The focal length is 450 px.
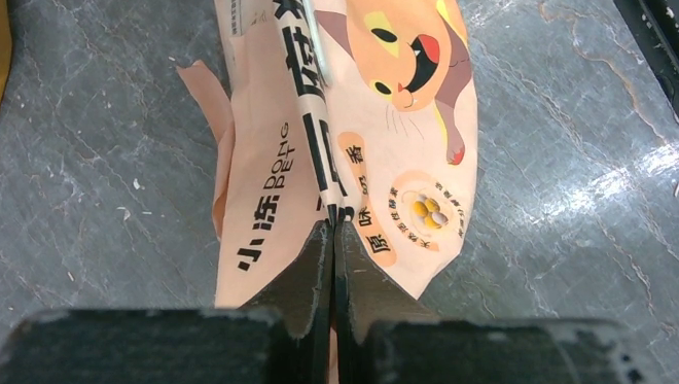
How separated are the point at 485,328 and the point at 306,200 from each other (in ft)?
0.447

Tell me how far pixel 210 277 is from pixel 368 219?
0.208m

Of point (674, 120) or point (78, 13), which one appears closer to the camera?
point (674, 120)

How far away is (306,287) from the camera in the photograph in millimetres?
90

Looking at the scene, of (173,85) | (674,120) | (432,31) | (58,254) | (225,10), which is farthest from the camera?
(58,254)

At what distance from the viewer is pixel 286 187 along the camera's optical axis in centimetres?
17.9

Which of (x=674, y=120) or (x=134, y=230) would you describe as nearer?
(x=674, y=120)

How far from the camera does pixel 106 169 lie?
1.124 ft

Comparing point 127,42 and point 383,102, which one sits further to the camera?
point 127,42

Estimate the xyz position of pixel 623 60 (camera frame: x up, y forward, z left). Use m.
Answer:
(0.084, 0.276, -0.181)

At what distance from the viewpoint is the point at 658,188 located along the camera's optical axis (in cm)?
28.0

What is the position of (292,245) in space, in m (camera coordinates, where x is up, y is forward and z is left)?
(-0.019, 0.163, 0.017)

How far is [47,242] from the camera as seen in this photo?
0.356 metres

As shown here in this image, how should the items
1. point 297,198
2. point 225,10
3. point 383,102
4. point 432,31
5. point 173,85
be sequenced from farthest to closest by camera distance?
point 173,85
point 225,10
point 432,31
point 383,102
point 297,198

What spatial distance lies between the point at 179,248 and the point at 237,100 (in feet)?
0.522

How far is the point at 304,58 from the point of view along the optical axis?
0.479ft

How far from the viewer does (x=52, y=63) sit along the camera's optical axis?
34.3cm

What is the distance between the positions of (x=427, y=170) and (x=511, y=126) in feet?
0.421

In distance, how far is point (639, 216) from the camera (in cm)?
28.3

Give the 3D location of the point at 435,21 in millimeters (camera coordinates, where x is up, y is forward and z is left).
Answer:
(86, 220, -48)

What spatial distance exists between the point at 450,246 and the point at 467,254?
0.131 meters

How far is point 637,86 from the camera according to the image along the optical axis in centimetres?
27.6

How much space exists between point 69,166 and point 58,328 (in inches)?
14.51
